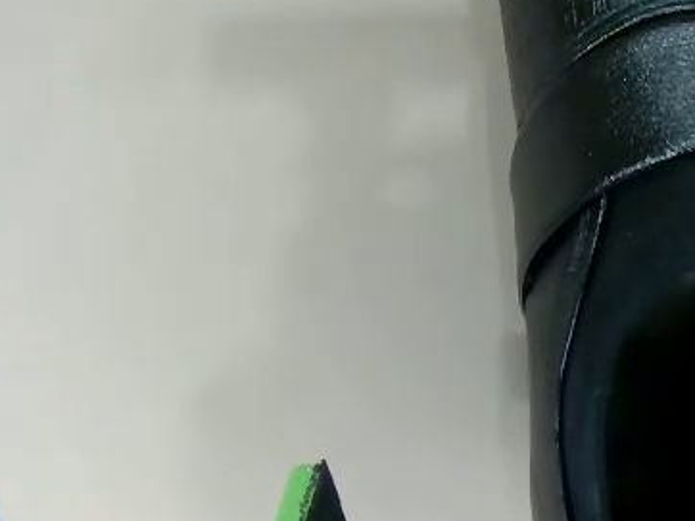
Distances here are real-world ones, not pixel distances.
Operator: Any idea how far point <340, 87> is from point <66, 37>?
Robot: 3.2 in
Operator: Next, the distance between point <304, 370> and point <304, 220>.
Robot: 1.8 in
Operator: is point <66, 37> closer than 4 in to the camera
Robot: nope
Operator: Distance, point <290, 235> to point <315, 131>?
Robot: 1.2 in
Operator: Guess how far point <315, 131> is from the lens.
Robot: 7.3 in
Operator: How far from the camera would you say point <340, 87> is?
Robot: 7.1 in
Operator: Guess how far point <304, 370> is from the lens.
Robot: 8.3 in
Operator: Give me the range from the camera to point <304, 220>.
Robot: 7.7 in
